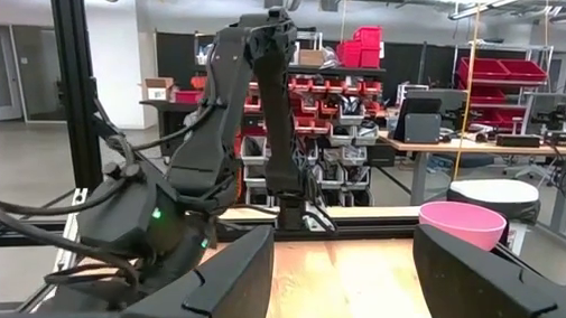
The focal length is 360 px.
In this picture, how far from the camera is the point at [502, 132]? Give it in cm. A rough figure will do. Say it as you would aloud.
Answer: Two hundred fifty-seven centimetres
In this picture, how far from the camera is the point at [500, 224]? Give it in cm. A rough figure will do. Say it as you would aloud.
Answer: Sixty-one centimetres
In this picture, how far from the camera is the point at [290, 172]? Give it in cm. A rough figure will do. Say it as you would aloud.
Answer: Sixty-five centimetres
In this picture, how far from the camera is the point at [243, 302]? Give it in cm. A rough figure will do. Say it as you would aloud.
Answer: Seven centimetres
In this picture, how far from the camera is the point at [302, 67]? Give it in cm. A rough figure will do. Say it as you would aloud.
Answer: Two hundred twenty-three centimetres
